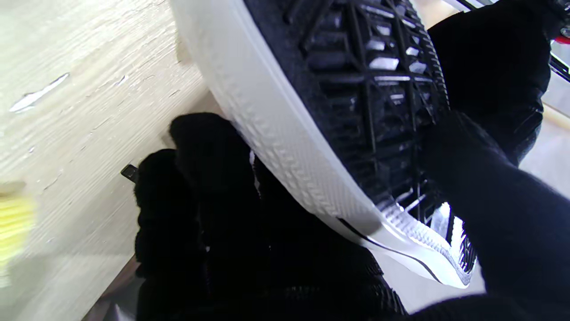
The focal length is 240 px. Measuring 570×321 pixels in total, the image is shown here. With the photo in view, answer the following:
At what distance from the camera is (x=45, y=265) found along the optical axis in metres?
0.255

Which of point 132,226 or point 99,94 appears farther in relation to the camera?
point 132,226

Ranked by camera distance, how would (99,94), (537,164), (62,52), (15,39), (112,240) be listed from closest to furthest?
(15,39), (62,52), (99,94), (112,240), (537,164)

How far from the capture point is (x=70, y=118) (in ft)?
0.625

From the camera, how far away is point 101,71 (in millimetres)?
193

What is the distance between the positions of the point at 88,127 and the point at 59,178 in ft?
0.171

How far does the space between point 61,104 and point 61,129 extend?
0.074 feet

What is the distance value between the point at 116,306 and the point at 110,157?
0.328 metres

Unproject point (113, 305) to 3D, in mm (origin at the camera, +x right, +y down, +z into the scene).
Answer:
(-311, 257, 421)

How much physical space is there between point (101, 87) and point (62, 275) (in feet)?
0.828

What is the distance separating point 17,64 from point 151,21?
0.336 feet

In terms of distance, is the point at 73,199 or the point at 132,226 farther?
the point at 132,226

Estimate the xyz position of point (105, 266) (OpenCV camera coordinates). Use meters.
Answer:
(-0.292, 0.170, 0.380)

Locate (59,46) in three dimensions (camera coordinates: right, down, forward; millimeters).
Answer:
(-150, -73, 155)

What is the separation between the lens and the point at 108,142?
0.243m

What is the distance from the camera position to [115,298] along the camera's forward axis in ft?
1.399

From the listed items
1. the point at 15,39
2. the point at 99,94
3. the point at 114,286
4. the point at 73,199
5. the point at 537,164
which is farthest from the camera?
the point at 537,164

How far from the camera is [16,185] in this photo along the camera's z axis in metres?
0.179

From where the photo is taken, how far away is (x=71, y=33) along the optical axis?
157 mm

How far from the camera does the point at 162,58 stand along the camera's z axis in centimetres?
24.7

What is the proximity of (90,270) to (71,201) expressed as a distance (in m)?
0.169

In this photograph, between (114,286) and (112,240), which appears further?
(114,286)

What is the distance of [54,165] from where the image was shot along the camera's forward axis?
0.201m
